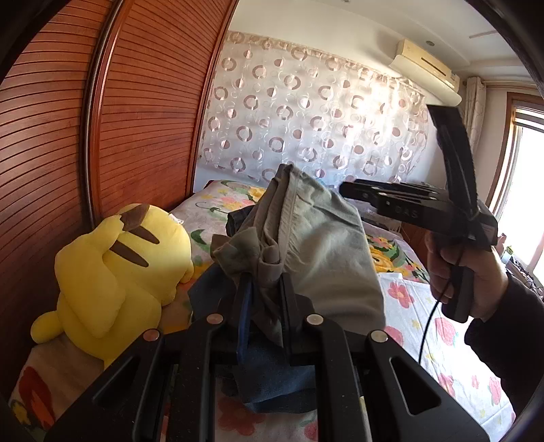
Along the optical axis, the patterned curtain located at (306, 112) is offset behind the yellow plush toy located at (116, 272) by 129cm.
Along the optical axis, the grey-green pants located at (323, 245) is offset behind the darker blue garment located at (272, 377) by 8cm.
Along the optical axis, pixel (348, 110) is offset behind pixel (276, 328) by 142cm.
